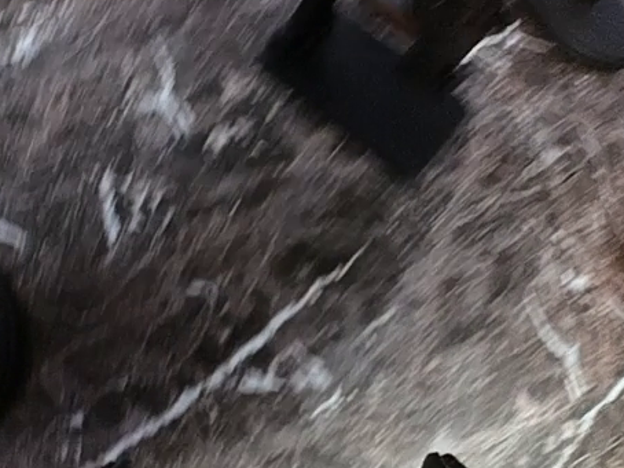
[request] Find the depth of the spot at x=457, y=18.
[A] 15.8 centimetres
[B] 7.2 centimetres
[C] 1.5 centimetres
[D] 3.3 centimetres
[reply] [A]
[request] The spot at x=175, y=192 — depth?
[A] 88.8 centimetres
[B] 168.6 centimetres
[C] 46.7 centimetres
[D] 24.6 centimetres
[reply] [D]
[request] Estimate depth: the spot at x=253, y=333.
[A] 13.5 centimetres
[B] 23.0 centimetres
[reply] [B]
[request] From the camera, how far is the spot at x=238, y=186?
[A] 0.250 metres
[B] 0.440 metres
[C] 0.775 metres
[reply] [A]
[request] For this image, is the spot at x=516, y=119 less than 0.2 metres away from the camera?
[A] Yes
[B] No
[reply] [B]
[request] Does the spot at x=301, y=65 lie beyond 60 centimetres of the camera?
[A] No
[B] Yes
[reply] [A]
